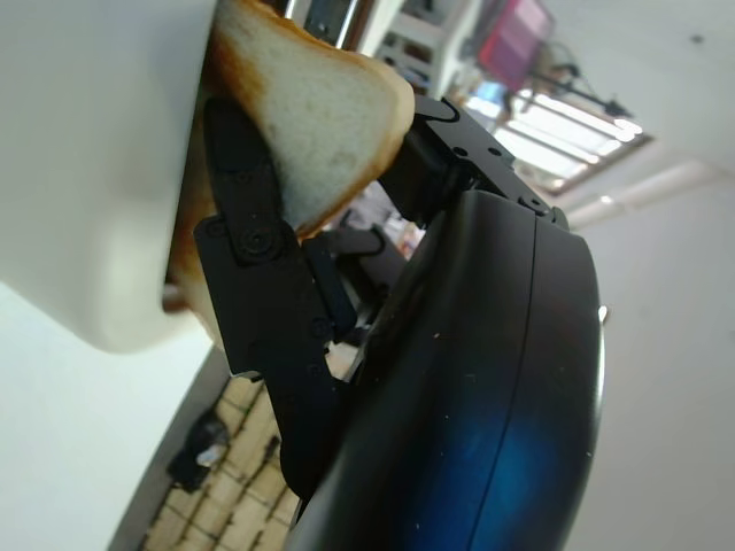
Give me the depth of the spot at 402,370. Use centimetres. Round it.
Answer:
6 cm or so.
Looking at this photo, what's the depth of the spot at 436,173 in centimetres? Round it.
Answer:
It's about 9 cm away.
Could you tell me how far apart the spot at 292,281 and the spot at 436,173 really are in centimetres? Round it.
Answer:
Straight line: 5 cm.
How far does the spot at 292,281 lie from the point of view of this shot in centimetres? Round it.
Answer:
Close to 8 cm.
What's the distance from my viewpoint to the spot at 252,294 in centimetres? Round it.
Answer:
Estimated at 8 cm.
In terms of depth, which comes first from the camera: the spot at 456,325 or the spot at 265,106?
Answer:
The spot at 456,325 sits closer.
